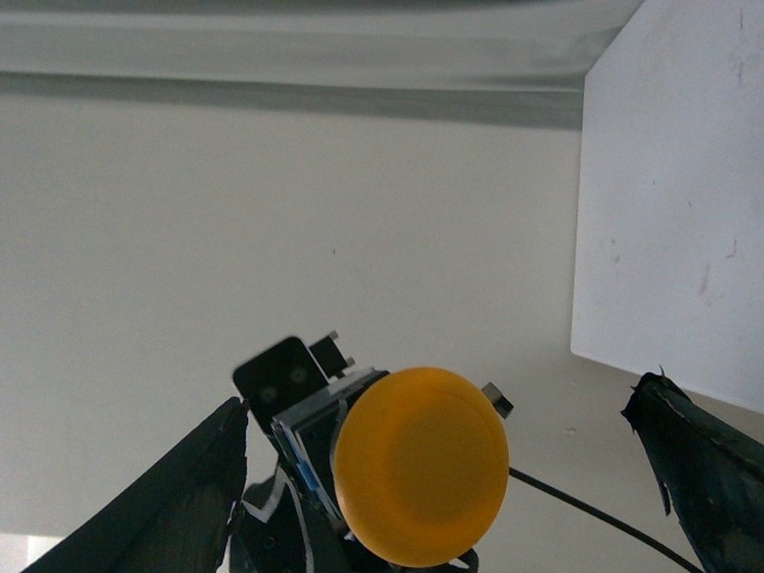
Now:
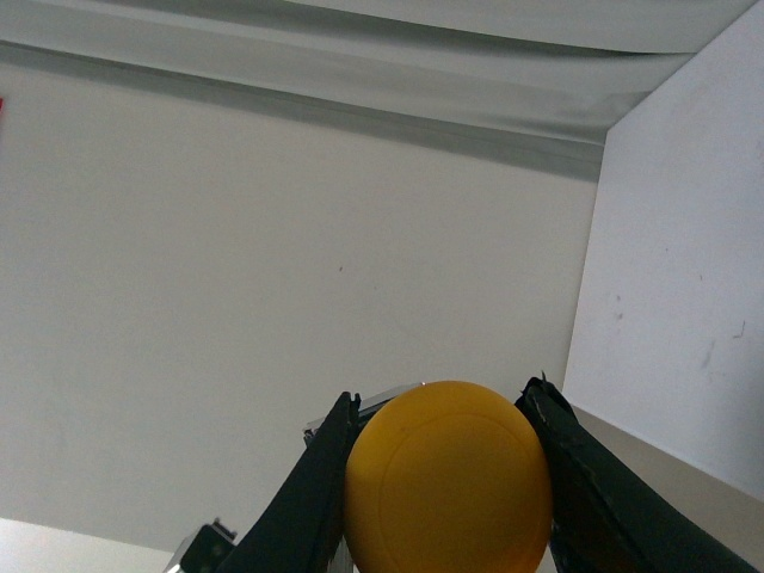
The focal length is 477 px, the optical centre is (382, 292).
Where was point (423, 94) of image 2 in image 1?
[392, 64]
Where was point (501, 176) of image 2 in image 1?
[483, 136]
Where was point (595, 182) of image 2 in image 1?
[578, 129]
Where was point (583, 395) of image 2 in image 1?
[590, 344]
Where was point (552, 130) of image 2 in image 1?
[528, 83]
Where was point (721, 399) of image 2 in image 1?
[721, 321]
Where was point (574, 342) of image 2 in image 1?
[577, 293]
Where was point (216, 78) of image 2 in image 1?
[186, 76]
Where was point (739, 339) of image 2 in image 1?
[732, 258]
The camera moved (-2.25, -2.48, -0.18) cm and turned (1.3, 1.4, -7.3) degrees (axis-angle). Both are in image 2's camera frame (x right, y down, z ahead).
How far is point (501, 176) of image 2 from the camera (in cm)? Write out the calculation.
Match in image 1: (483, 136)
Lens distortion: small
Without the rotation = (483, 136) rotated by (-1.3, -1.4, 7.3) degrees = (488, 162)
Parallax in y = 162 - 176 = -14 px
Pixels from centre = 162 - 292 = -130 px
Depth = (focal length × move down - pixels from centre × move ahead) / parallax = (477 × (-2.48) - (-130) × (-0.18)) / (-14) = (-1182.96 - 23.4) / (-14) = -1206.36 / (-14) = 86.2 cm
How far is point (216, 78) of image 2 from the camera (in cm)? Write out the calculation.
Match in image 1: (186, 76)
Lens distortion: small
Without the rotation = (186, 76) rotated by (-1.3, -1.4, 7.3) degrees = (203, 63)
Parallax in y = 63 - 78 = -15 px
Pixels from centre = 63 - 292 = -229 px
Depth = (focal length × move down - pixels from centre × move ahead) / parallax = (477 × (-2.48) - (-229) × (-0.18)) / (-15) = (-1182.96 - 41.22) / (-15) = -1224.18 / (-15) = 81.6 cm
